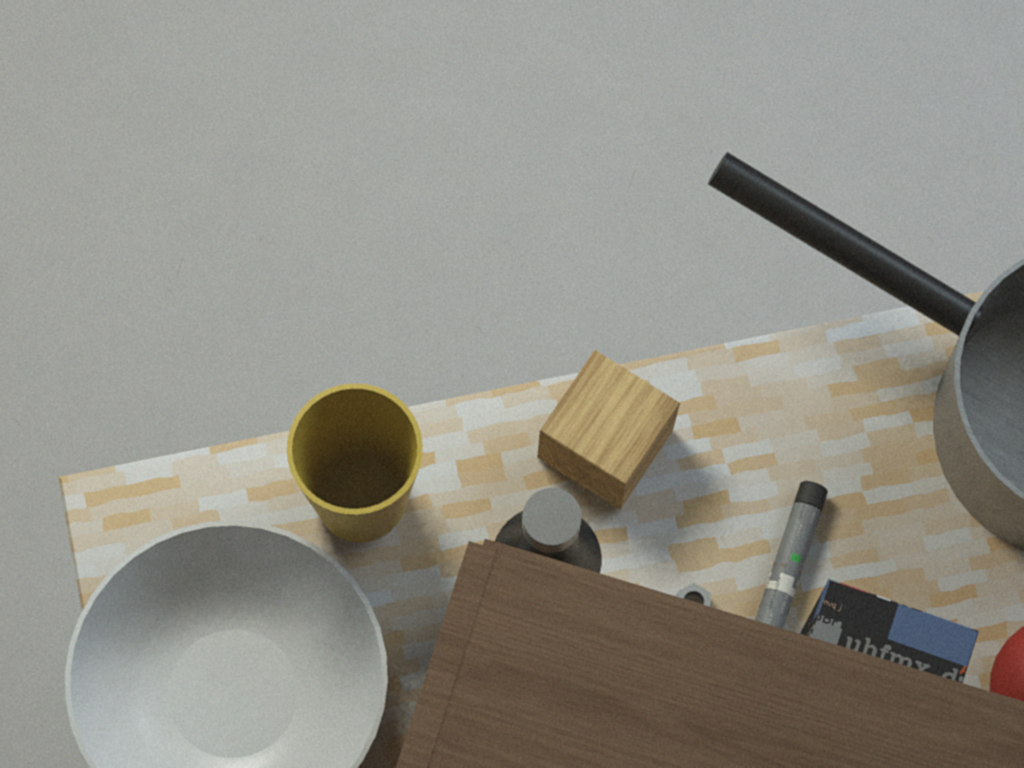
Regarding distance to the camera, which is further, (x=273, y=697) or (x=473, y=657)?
(x=273, y=697)

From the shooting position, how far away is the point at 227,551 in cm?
167.6

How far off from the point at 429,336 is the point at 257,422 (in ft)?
0.52

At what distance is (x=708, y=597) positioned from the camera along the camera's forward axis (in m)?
1.70

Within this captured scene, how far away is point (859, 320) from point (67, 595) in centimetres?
82.5

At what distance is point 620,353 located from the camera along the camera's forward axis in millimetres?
2389

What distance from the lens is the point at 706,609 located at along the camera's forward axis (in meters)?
1.39

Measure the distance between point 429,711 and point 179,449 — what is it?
3.344 ft

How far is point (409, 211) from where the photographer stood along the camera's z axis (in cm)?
242.2

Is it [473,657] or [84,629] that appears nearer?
[473,657]

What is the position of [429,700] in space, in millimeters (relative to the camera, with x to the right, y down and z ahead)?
(-39, 150, 1372)

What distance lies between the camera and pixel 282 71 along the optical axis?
2457 mm

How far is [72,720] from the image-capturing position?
1625mm

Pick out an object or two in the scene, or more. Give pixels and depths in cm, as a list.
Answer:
- block [607, 429]: 167.4 cm
- cup [356, 459]: 172.3 cm

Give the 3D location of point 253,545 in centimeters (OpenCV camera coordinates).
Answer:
(-14.9, 9.3, 167.2)

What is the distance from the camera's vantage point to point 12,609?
91.23 inches

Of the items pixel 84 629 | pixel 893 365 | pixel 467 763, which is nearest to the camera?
pixel 467 763

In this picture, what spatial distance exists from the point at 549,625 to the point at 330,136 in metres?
1.12
